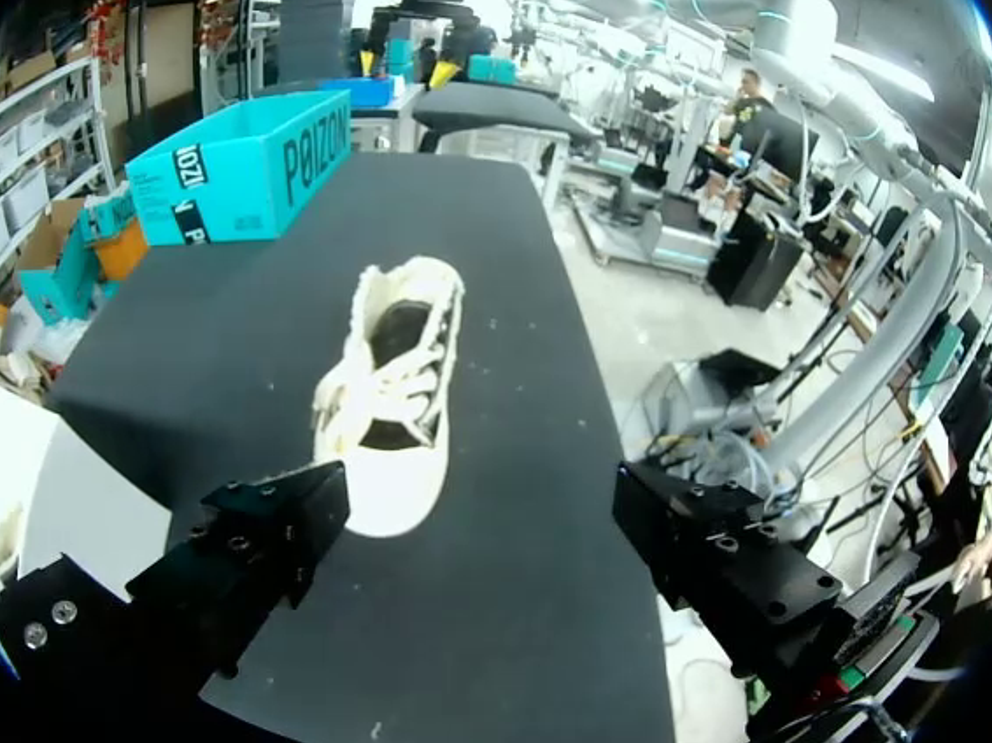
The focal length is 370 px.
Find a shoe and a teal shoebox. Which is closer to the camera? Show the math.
Shoe: pixel (382, 421), depth ≈ 23.0 cm
Teal shoebox: pixel (237, 172), depth ≈ 37.2 cm
Compare the depths: 23.0 < 37.2
Closer: shoe
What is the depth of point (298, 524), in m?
0.071
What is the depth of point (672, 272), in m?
2.110
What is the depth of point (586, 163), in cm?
296.7
